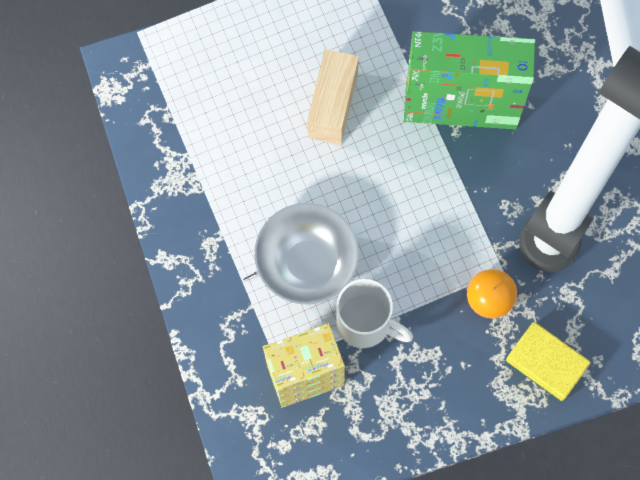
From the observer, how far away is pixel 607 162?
2.007m

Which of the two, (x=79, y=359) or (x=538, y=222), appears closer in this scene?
(x=538, y=222)

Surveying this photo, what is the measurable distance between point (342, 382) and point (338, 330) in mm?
81

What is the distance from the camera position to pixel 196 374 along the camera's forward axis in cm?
230.3

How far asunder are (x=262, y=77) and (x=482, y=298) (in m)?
0.461

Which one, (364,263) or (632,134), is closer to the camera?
(632,134)

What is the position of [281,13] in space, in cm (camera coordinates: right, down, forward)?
(-5.6, -33.2, 242.9)

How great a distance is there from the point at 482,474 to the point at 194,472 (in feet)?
1.661

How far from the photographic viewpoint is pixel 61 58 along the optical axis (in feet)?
10.193

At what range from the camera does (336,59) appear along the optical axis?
2328 mm

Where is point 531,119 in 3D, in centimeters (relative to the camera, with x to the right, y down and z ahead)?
(30.4, -17.3, 238.7)

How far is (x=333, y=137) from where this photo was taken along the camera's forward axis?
235.2 cm

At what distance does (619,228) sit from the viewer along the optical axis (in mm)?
2347

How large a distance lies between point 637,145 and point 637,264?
175 millimetres

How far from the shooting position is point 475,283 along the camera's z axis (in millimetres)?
2275

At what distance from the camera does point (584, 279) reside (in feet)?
7.643

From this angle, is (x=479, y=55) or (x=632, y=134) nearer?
(x=632, y=134)
